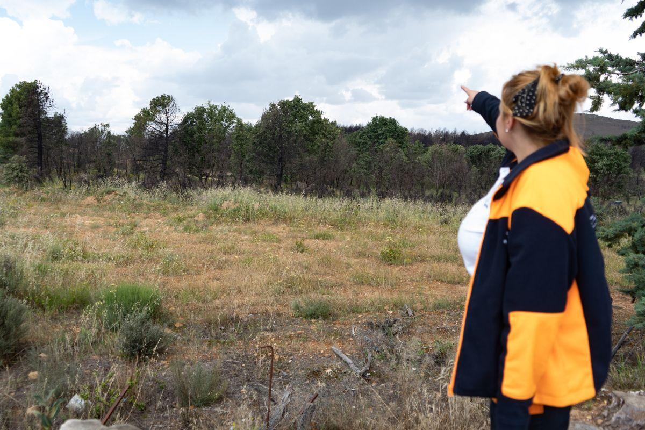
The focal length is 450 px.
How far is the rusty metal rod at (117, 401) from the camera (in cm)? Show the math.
Edge pixels: (129, 383), (102, 423)
True size ≈ 25.1 cm
Size in the image = √((129 - 102)² + (423 - 383)²) = 48 px
Distance = focal length × true size / size in the image = 450 × 25.1 / 48 = 235.3 cm
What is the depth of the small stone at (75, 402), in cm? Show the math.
Edge pixels: (80, 395), (69, 410)
True size ≈ 11.6 cm
Size in the image = √((80 - 69)² + (410 - 395)²) = 19 px
Distance = focal length × true size / size in the image = 450 × 11.6 / 19 = 274.7 cm
